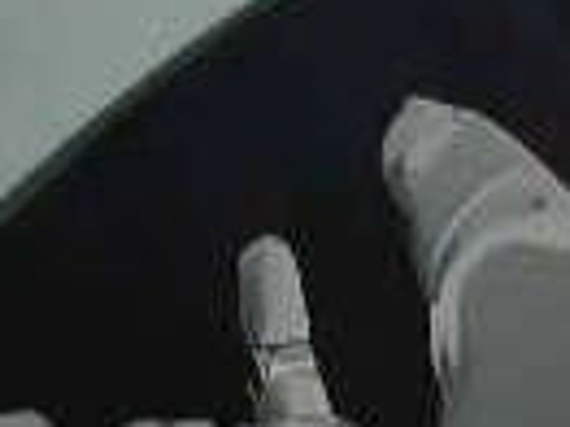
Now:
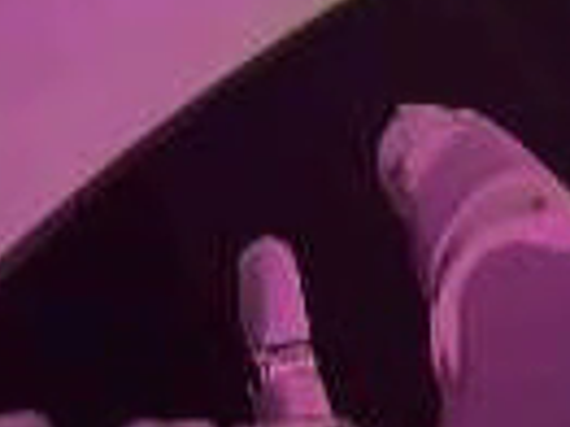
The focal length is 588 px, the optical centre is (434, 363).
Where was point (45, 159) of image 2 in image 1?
[87, 64]
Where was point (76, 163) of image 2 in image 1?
[115, 73]
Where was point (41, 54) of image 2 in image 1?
out of view
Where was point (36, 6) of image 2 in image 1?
out of view
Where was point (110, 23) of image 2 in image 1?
out of view
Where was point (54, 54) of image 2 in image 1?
out of view
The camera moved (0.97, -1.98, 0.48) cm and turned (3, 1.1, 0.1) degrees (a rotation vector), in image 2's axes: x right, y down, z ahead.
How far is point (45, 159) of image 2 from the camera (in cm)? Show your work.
Same point in image 1: (87, 64)
Lens distortion: too large to triangulate
Depth by eye ≈ 18.7 cm
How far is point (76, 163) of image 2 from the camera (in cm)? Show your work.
Same point in image 1: (115, 73)
Lens distortion: too large to triangulate
Depth by eye ≈ 20.9 cm
